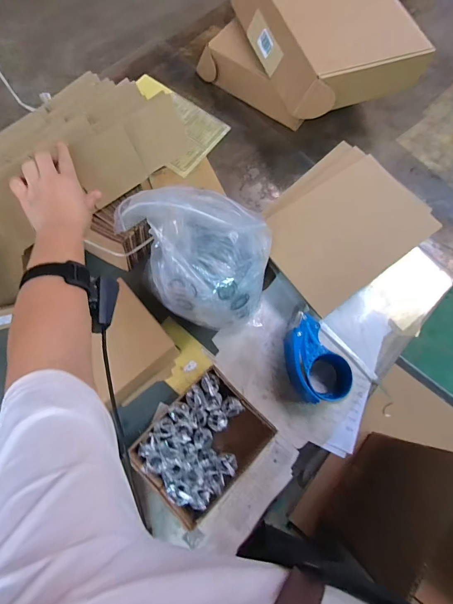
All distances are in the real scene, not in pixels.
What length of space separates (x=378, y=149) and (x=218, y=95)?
40.1 cm

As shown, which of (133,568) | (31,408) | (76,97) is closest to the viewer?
(133,568)

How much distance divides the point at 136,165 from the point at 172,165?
0.18m

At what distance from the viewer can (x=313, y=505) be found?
74.2 cm

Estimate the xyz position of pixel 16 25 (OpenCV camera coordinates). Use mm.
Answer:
(-1205, -1586, 1880)

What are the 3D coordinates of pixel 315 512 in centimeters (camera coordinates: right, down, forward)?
(19.9, 47.3, 73.4)

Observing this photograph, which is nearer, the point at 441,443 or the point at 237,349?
the point at 237,349

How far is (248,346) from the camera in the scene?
0.61 metres

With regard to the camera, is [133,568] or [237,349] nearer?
[133,568]

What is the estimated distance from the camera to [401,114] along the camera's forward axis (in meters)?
0.80

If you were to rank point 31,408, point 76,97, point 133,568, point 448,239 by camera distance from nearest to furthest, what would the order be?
point 133,568 < point 31,408 < point 76,97 < point 448,239

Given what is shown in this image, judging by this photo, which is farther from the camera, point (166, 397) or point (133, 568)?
point (166, 397)

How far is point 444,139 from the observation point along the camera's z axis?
780 millimetres

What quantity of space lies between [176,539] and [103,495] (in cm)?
38.0

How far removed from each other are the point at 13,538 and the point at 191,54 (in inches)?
38.23

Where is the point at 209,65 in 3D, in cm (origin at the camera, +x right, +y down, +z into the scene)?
(-3.8, -52.4, 72.5)

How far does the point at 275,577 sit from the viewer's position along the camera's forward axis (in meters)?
0.22

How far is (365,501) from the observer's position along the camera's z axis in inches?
26.43

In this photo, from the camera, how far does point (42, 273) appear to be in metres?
0.36

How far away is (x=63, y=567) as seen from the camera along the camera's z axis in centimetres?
17.3

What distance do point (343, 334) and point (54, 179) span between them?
21.23 inches

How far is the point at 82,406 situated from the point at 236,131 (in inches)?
27.58

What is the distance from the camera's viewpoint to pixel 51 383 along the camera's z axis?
0.859 ft
